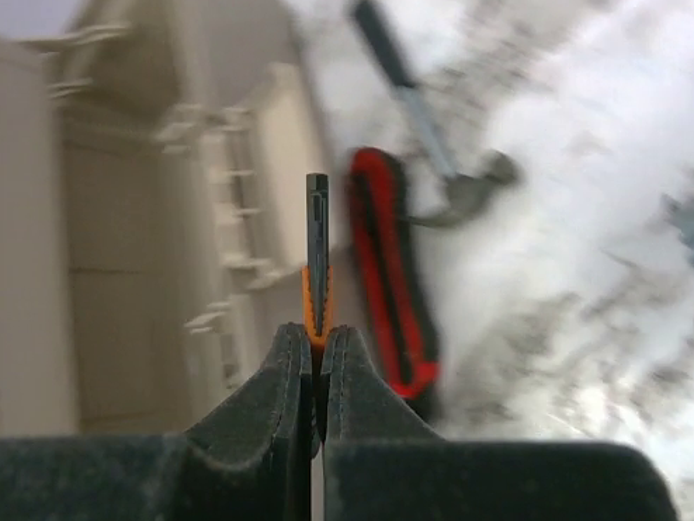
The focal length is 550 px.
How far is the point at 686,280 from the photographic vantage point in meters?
0.215

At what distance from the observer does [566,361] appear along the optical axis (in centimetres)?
24.3

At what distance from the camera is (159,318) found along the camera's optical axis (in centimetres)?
43.4

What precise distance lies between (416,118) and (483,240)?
77 millimetres

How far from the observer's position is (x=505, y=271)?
0.879 feet

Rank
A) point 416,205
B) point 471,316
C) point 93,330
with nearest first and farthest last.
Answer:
point 471,316, point 416,205, point 93,330

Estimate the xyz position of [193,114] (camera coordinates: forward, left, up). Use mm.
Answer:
(265, 74, 70)

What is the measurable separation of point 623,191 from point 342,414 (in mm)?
198

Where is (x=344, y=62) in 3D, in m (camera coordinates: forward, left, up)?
(0.358, 0.001, 0.128)

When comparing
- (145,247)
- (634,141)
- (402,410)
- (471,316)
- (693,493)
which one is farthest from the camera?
(145,247)

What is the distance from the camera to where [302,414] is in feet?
0.291

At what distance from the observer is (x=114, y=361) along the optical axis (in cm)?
39.8

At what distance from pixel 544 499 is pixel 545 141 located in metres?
0.253

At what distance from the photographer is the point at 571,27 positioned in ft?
0.842

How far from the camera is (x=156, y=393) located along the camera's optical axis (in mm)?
419

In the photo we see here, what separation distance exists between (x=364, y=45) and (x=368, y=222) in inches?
4.71

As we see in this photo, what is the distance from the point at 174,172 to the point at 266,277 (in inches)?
11.12

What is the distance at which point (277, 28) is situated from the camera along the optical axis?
1.177 feet

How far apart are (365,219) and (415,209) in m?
0.028

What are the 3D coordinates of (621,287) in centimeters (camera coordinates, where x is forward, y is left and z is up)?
(23.1, -11.6, -1.1)

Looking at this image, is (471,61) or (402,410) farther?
(471,61)

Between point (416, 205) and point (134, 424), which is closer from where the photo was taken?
point (416, 205)

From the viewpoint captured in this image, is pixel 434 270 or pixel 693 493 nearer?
pixel 693 493
